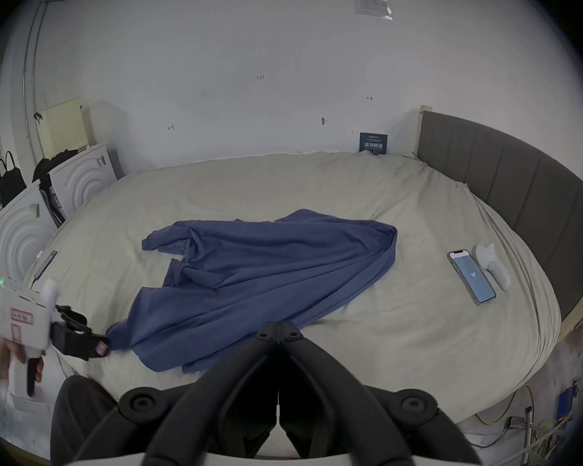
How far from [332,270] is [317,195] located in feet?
1.015

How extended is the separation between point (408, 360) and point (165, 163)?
1.668m

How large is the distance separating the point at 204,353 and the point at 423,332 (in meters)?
0.335

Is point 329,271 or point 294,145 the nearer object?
point 329,271

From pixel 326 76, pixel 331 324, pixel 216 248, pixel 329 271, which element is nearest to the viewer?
pixel 331 324

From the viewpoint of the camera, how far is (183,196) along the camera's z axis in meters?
0.661

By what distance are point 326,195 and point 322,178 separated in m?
0.141

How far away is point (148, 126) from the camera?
3.426 feet

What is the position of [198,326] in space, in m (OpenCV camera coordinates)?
(-0.141, 0.142, 0.255)

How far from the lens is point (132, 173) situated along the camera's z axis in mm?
1101

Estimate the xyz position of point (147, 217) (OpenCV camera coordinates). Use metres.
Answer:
(-0.492, -0.060, 0.556)

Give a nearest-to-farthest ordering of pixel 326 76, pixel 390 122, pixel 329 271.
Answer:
1. pixel 329 271
2. pixel 326 76
3. pixel 390 122

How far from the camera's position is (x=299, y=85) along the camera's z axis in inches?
36.28

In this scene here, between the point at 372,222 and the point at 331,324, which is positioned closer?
the point at 331,324

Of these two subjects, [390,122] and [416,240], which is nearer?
[416,240]

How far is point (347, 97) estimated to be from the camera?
0.943 meters

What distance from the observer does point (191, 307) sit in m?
0.276

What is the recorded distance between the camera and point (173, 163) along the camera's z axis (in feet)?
4.024

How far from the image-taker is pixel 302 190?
623mm

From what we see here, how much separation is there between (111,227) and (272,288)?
26.76 inches

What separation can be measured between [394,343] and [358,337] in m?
0.059

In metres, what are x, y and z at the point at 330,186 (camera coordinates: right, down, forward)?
(0.130, -0.154, 0.639)

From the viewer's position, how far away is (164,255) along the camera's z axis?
15.95 inches
